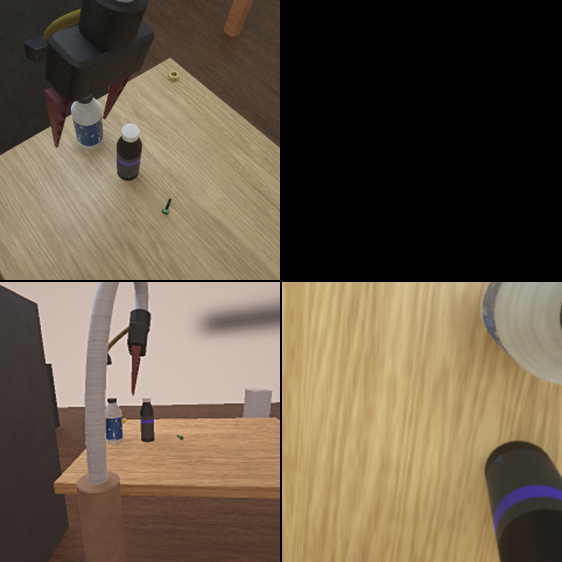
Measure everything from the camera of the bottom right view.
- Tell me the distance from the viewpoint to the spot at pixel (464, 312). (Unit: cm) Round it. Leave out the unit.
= 25
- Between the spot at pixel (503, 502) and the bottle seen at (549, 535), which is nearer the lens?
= bottle seen at (549, 535)
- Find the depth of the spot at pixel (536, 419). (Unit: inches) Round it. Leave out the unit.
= 11
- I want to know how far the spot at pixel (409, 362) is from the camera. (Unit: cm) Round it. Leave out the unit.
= 26
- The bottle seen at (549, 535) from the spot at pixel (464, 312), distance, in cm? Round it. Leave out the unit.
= 14
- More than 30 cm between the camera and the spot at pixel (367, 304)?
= no
